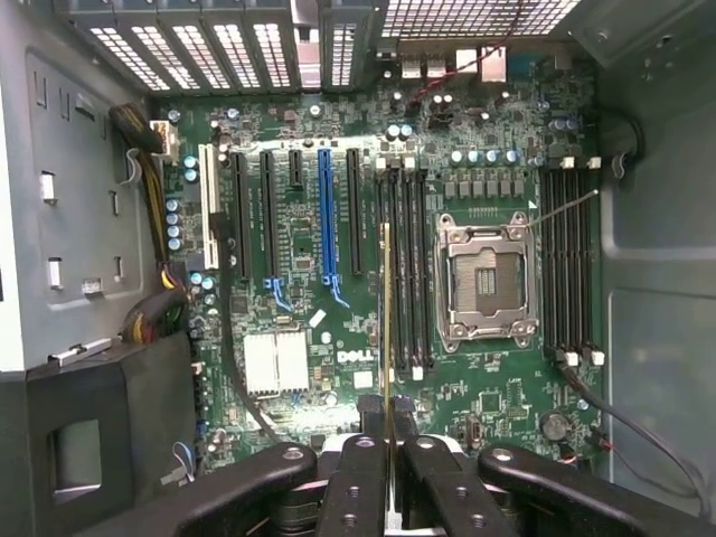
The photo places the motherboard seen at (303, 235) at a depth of 12.6 in.
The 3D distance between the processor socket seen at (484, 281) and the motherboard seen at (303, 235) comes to 5.4 in.
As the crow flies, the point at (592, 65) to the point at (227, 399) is 14.5 in.
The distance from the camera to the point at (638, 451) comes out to 12.0 in.
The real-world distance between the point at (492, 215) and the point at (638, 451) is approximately 7.7 in.
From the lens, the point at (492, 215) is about 12.9 in away.
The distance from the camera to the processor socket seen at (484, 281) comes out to 12.9 in.
